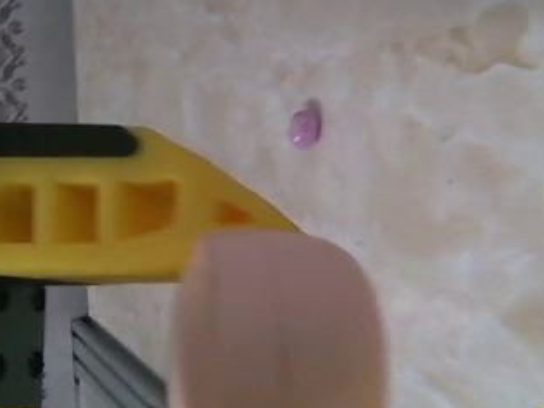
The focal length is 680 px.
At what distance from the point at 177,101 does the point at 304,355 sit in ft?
1.431

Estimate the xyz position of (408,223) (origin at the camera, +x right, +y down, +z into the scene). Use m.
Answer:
(0.065, 0.009, 0.324)

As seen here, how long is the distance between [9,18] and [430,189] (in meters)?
0.568

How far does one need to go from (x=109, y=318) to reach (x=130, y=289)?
0.075 metres

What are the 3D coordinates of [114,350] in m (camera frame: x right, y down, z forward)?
(-0.159, 0.148, 0.694)

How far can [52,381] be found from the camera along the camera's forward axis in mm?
805

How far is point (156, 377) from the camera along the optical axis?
0.614 meters

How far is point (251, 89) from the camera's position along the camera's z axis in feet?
1.390

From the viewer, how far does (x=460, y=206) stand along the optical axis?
0.971ft

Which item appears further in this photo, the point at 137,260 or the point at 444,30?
the point at 444,30

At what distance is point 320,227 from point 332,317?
287 mm

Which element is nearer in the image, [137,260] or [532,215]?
[137,260]

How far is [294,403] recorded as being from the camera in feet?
0.301

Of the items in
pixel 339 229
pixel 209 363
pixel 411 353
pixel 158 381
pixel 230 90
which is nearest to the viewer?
pixel 209 363

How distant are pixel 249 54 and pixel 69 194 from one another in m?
0.317

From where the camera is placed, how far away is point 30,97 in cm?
73.9

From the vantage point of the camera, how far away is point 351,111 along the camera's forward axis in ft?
1.142

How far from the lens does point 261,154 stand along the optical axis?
1.389 ft

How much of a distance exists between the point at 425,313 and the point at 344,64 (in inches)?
5.15

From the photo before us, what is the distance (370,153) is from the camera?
33.9cm

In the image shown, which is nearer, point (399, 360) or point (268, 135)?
point (399, 360)

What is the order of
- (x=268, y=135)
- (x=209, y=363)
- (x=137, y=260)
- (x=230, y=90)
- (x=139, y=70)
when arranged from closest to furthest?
(x=209, y=363)
(x=137, y=260)
(x=268, y=135)
(x=230, y=90)
(x=139, y=70)

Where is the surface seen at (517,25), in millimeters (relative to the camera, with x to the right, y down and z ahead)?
(95, -70, 260)
